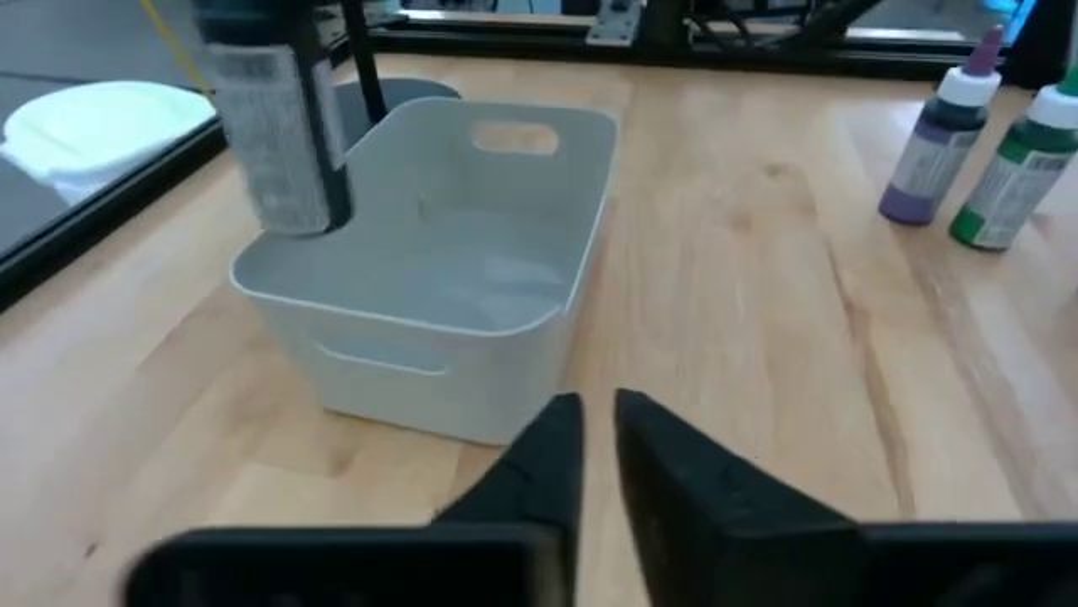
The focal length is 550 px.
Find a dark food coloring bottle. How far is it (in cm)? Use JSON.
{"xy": [952, 118], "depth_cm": 32.3}
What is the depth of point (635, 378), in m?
0.279
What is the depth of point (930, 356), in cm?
28.5
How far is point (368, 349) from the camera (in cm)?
22.2
